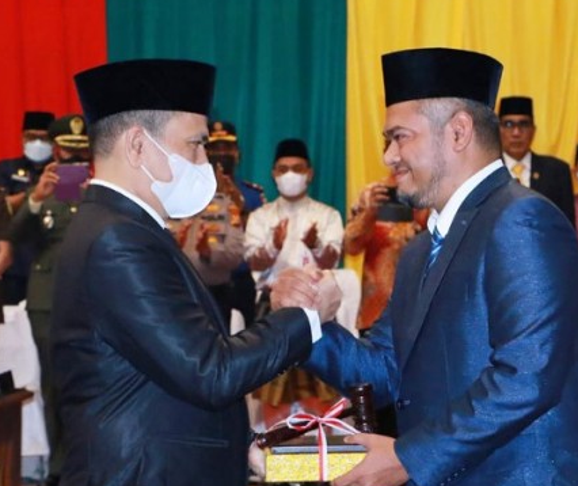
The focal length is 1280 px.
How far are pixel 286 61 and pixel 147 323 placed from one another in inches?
237

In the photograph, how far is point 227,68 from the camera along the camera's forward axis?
7985 mm

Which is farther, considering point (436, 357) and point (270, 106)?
point (270, 106)

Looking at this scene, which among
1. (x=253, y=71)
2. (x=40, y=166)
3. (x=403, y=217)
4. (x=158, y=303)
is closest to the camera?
(x=158, y=303)

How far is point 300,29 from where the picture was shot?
7.95 m

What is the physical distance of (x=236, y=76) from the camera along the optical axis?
7978mm

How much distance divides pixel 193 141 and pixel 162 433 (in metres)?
0.53

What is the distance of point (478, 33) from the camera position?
25.6ft

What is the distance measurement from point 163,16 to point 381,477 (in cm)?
624

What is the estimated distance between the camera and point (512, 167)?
6112 millimetres

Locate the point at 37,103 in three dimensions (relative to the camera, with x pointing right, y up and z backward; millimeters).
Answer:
(-1574, 869, -8084)

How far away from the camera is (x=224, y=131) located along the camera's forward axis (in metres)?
6.22

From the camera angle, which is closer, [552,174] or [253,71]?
[552,174]

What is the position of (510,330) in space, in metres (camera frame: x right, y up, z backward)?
(0.35, -0.14, -2.00)

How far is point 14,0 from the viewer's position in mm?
8091

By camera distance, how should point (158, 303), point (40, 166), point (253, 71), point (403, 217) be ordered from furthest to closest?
point (253, 71) → point (40, 166) → point (403, 217) → point (158, 303)

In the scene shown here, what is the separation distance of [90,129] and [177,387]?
52 centimetres

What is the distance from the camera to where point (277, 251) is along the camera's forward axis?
595 centimetres

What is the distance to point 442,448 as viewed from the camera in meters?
2.01

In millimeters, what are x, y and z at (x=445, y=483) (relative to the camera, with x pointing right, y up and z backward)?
(253, -389, -2052)

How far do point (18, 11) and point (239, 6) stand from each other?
1398mm

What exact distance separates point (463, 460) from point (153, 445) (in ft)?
1.67
